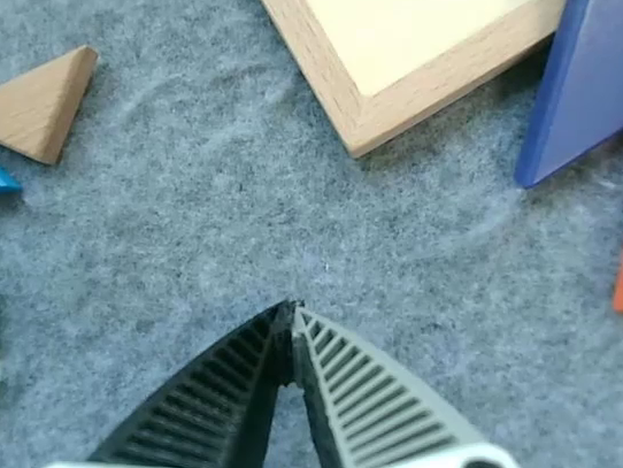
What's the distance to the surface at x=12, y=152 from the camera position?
0.153 meters
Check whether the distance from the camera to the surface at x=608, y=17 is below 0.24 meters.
yes
